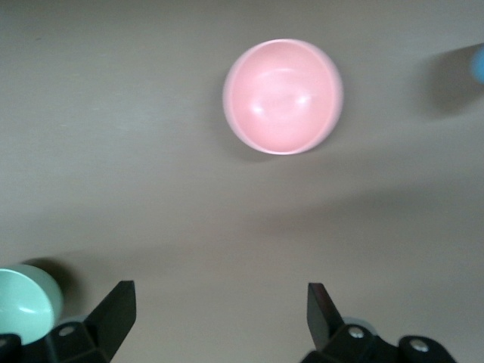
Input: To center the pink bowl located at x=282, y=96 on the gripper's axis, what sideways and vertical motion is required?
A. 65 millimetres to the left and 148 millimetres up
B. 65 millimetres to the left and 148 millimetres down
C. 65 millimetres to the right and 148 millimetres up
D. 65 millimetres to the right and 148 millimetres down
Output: C.
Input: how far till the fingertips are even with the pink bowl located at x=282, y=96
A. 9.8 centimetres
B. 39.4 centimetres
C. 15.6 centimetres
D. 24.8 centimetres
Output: D.
